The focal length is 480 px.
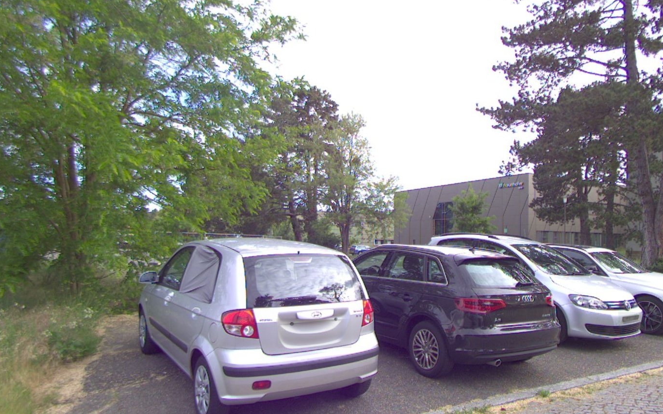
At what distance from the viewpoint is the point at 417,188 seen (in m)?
77.0

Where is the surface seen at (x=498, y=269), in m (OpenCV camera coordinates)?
(2.19, 0.78, 6.18)

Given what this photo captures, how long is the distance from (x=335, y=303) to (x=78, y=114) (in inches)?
141

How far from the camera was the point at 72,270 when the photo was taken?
25.0 ft

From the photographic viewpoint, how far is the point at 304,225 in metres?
48.9

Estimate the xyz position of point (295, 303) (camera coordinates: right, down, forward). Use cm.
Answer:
(-29, 75, 384)

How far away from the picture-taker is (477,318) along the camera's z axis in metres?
5.07

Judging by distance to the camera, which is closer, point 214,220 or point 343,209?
point 214,220

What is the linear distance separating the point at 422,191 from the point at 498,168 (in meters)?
53.5

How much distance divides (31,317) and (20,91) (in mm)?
2976

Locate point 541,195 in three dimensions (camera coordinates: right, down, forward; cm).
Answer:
(2221, -117, 5005)

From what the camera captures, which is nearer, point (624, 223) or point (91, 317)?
point (91, 317)

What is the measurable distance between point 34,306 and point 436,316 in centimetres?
592

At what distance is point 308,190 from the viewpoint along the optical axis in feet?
155

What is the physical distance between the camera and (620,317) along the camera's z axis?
678cm

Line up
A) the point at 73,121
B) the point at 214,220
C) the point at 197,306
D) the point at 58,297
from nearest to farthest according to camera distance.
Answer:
1. the point at 197,306
2. the point at 73,121
3. the point at 58,297
4. the point at 214,220

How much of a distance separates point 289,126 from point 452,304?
6592 millimetres

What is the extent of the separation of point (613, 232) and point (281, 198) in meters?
31.3

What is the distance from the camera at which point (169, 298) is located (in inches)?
188

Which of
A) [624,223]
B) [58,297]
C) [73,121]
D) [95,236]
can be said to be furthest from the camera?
[624,223]

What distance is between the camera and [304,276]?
17.6 ft

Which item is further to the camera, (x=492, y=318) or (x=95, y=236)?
(x=95, y=236)

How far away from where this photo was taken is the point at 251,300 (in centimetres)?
380
